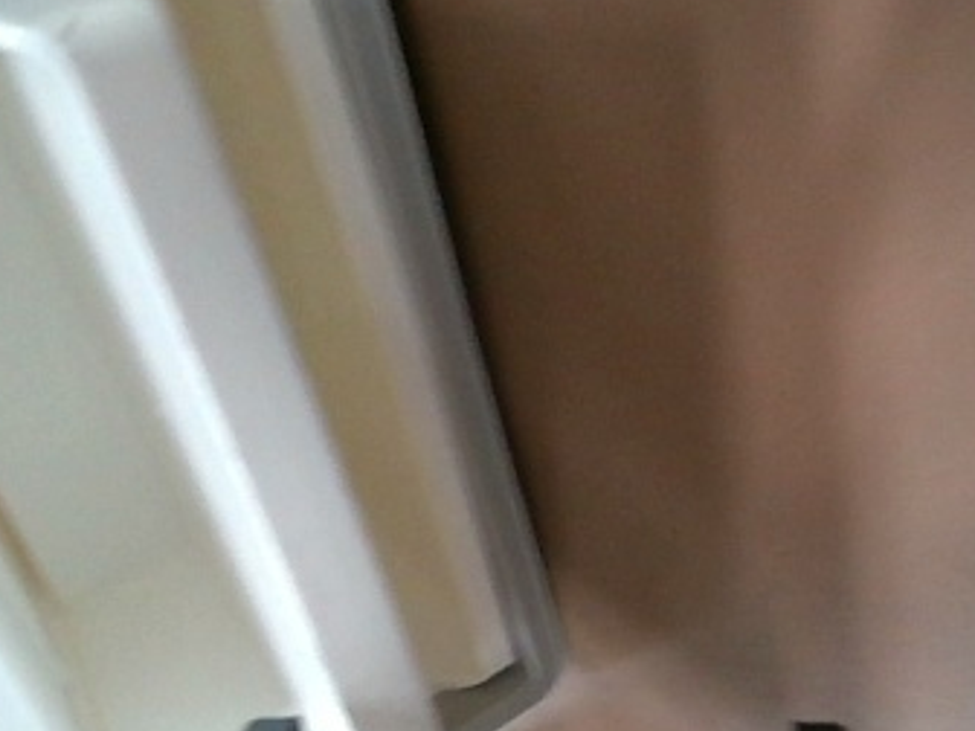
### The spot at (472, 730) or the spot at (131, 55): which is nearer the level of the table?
The spot at (472, 730).

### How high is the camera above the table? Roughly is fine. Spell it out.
Twelve centimetres.

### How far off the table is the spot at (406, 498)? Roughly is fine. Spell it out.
Three centimetres.

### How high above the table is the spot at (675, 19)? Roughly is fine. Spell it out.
Zero centimetres.

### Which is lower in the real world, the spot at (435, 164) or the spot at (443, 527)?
The spot at (435, 164).

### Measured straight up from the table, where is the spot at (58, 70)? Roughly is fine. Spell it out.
Ten centimetres.

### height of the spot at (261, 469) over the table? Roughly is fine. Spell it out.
Nine centimetres.

